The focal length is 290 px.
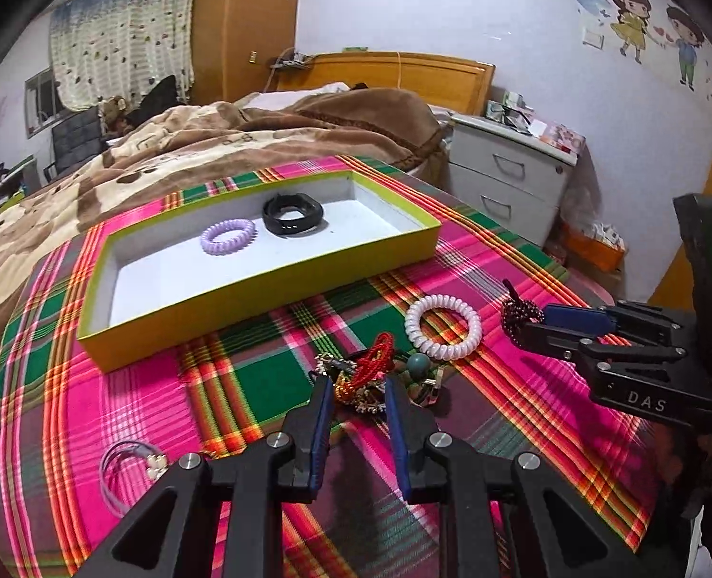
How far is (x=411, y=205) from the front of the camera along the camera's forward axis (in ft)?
0.849

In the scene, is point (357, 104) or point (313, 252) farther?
point (357, 104)

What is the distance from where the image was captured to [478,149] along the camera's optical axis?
0.775 metres

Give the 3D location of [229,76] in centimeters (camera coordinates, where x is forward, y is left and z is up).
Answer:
(141.6, 82.9, 141.2)

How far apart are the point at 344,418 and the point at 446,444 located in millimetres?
76

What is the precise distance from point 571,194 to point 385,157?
0.736m

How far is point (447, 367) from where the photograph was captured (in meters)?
0.165

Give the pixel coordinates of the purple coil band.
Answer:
[228, 236]

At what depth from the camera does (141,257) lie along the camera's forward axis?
0.232 metres

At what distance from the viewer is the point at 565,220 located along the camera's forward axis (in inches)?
33.46

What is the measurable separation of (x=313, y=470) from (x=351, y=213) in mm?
269

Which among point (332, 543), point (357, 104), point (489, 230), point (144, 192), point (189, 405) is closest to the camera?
point (332, 543)

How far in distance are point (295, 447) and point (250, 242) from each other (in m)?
0.211

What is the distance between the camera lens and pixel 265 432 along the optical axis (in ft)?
0.417

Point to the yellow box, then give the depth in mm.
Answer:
(251,303), 176 mm

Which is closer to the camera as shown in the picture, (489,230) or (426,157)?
(489,230)

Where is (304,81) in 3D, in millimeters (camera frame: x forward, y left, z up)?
(1546, 344, 1372)

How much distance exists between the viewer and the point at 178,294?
0.195m

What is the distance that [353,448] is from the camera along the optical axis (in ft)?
0.408
